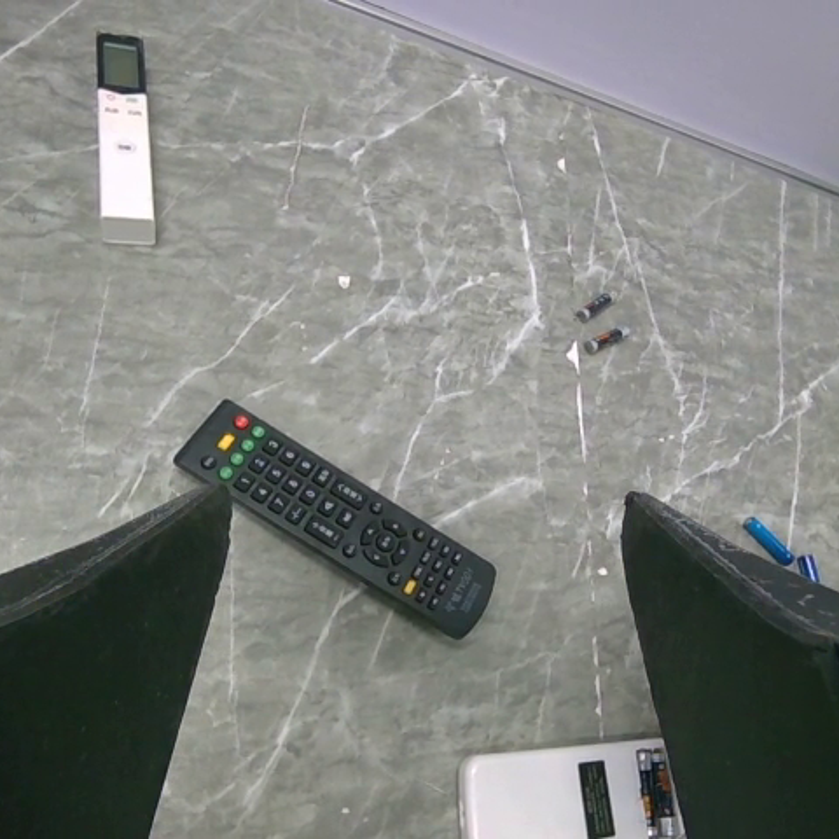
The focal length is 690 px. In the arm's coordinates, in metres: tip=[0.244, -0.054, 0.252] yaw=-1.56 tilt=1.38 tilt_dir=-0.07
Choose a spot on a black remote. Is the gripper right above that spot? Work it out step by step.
Black remote: at (277, 479)
Spot straight below the gripper: (261, 660)
Offset right in the image ≈ -0.007 m (measured parallel to the ground, though from here the point appears right of the landing spot)
Offset up in the image ≈ 0.091 m
Image right, in the arm's axes = (cos(yaw), sin(yaw)) = (cos(-1.56), sin(-1.56)) = (0.011, -1.000)
Image up, in the arm's axes = (-sin(yaw), cos(yaw)) = (1.000, 0.011)
Move = offset right × image right + offset up × image up = -0.007 × (0.011, -1.000) + 0.091 × (1.000, 0.011) = (0.091, 0.008) m
Target = tip + move = (0.244, -0.054) + (0.091, 0.008) = (0.335, -0.046) m
Length of the move = √(0.091² + 0.008²) = 0.091 m
Lined up (within 0.02 m)? 0.091 ≥ 0.02, so no
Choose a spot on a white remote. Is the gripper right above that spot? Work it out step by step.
White remote: at (123, 88)
Spot straight below the gripper: (261, 660)
Offset right in the image ≈ -0.138 m
Offset up in the image ≈ 0.336 m
Image right, in the arm's axes = (cos(yaw), sin(yaw)) = (cos(-1.56), sin(-1.56)) = (0.011, -1.000)
Image up, in the arm's axes = (-sin(yaw), cos(yaw)) = (1.000, 0.011)
Move = offset right × image right + offset up × image up = -0.138 × (0.011, -1.000) + 0.336 × (1.000, 0.011) = (0.334, 0.142) m
Target = tip + move = (0.244, -0.054) + (0.334, 0.142) = (0.578, 0.088) m
Length of the move = √(0.334² + 0.142²) = 0.363 m
Lined up (within 0.02 m)? 0.363 ≥ 0.02, so no
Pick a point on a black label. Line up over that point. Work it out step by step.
Black label: at (591, 773)
Spot straight below the gripper: (261, 660)
Offset right in the image ≈ 0.180 m
Offset up in the image ≈ -0.050 m
Image right, in the arm's axes = (cos(yaw), sin(yaw)) = (cos(-1.56), sin(-1.56)) = (0.011, -1.000)
Image up, in the arm's axes = (-sin(yaw), cos(yaw)) = (1.000, 0.011)
Move = offset right × image right + offset up × image up = 0.180 × (0.011, -1.000) + (-0.050) × (1.000, 0.011) = (-0.048, -0.181) m
Target = tip + move = (0.244, -0.054) + (-0.048, -0.181) = (0.196, -0.235) m
Length of the move = √((-0.048)² + (-0.181)²) = 0.187 m
Already lined up (within 0.02 m)? 0.187 ≥ 0.02, so no
